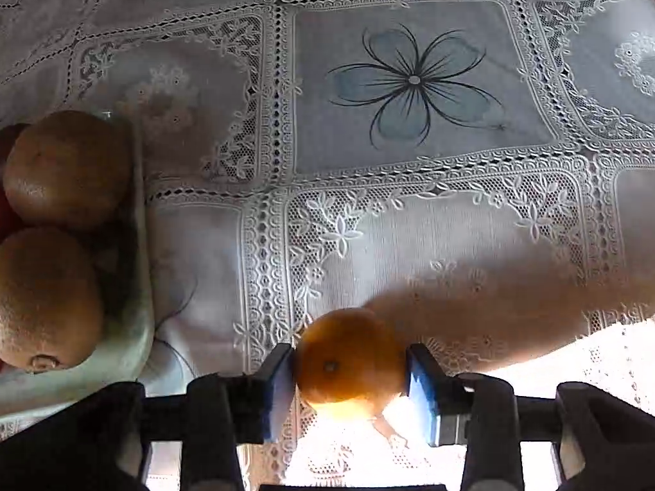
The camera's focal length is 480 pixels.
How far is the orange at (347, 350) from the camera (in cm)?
14.0
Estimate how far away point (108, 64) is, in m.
0.240
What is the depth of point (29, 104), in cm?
23.9
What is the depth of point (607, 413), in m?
0.076
